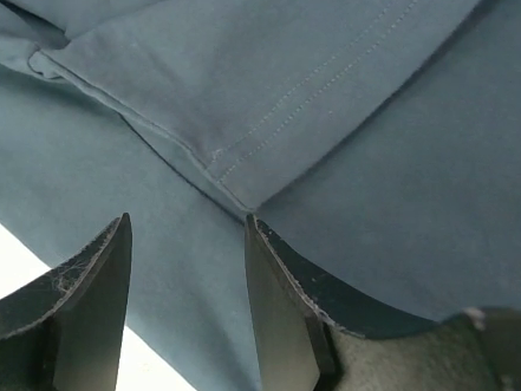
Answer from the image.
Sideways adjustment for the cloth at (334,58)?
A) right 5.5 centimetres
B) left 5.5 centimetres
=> A) right 5.5 centimetres
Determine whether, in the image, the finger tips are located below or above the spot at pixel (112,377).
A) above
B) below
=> A) above
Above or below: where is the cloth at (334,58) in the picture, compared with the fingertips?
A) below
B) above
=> B) above
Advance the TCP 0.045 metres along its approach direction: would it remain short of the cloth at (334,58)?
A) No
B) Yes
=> B) Yes
